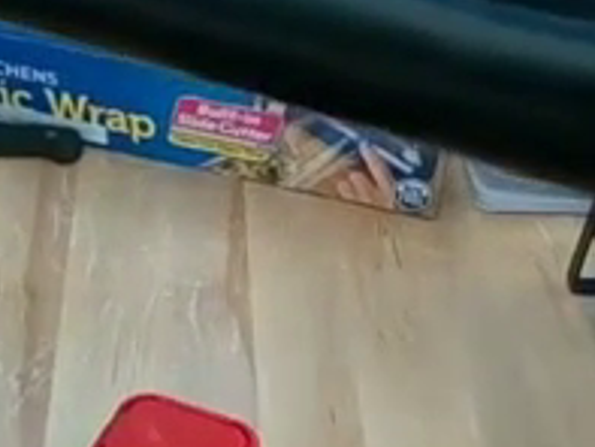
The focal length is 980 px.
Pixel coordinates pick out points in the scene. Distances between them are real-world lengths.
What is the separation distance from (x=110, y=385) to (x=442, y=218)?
7.95 inches

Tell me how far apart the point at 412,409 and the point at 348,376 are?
3.2cm

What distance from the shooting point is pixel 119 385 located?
1.361 feet

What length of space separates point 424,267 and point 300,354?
0.09 meters

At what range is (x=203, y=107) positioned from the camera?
0.51 m

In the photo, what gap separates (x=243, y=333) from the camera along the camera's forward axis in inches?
17.50

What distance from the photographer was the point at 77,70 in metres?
0.52

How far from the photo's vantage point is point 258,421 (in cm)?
40.6

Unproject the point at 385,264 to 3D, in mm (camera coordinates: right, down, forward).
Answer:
(44, 21, 489)

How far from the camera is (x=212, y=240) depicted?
49.4 centimetres

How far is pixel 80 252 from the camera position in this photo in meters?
0.48

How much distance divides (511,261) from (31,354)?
0.788 ft

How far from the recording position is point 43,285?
459mm

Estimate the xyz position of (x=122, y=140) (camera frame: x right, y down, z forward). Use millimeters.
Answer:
(-95, -44, 536)

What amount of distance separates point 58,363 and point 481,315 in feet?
0.65

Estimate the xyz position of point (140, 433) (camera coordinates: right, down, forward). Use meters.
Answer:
(-0.048, 0.065, 0.295)

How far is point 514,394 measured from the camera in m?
0.43

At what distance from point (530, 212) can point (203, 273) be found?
181 mm
